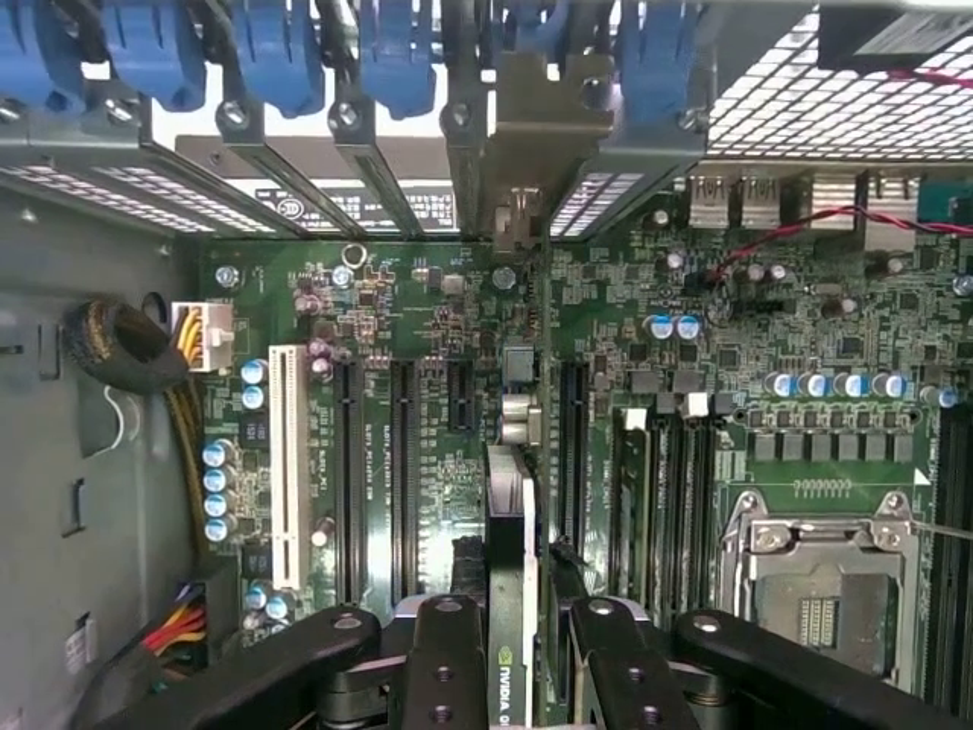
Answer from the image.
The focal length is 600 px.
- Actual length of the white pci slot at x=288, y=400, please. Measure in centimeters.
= 8.5
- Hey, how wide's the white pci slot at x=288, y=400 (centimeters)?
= 1.3
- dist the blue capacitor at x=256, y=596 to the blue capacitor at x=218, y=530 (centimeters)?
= 2.8
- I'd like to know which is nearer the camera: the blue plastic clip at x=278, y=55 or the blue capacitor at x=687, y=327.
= blue plastic clip
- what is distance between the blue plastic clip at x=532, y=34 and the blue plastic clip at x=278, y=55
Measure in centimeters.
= 4.0
